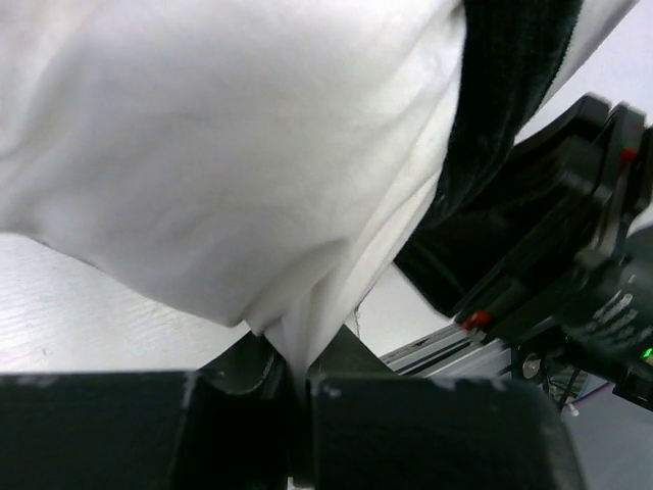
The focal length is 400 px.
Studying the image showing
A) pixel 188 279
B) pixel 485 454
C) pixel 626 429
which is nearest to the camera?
pixel 485 454

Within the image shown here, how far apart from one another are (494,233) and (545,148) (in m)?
0.040

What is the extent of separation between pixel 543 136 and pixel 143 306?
0.237m

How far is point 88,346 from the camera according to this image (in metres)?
0.241

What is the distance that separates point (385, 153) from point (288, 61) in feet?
0.085

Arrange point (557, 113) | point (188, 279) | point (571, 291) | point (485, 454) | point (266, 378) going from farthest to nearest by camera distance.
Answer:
point (557, 113), point (571, 291), point (188, 279), point (266, 378), point (485, 454)

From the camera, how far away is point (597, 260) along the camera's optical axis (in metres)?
0.121

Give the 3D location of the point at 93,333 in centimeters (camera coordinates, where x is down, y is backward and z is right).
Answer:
(5.1, -24.1, -14.0)

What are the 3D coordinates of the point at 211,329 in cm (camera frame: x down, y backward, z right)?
(5.5, -27.5, -7.7)

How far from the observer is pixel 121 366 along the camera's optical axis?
0.252m

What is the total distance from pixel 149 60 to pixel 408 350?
0.338 m

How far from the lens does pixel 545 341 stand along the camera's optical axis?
44.8 cm

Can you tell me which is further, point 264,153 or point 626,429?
point 626,429

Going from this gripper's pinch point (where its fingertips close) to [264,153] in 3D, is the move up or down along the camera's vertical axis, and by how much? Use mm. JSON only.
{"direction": "up", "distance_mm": 36}

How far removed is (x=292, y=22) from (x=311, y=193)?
0.103 ft

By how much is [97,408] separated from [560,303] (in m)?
0.153

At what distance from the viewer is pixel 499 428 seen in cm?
3.1

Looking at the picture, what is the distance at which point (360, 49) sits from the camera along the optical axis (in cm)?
7.2

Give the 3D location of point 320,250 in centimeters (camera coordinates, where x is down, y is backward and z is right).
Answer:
(0.0, -8.8, -0.1)

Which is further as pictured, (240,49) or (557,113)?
(557,113)

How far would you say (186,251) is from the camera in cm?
9.4

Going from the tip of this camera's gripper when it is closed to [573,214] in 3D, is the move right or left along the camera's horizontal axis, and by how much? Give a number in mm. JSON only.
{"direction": "right", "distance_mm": 85}

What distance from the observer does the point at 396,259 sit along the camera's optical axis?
0.706ft

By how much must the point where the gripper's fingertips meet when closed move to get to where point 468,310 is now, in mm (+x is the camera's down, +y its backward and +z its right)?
(11, -32, 70)

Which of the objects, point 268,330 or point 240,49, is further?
point 268,330

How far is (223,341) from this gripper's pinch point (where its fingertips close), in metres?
0.155

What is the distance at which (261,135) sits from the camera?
79 millimetres
